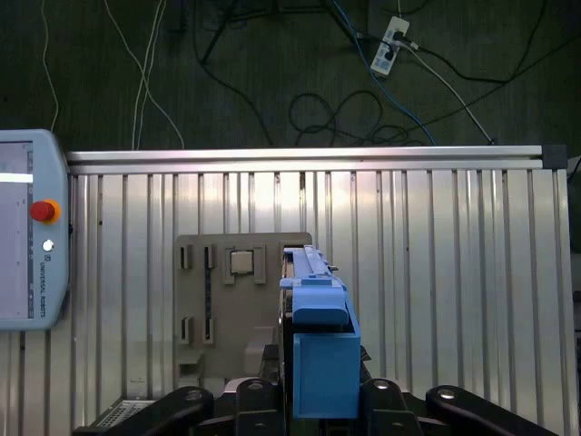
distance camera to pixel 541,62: 1.44m
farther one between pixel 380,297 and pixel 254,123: Pixel 254,123
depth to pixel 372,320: 0.56m
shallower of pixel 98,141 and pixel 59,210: Pixel 59,210
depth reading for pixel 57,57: 1.45m
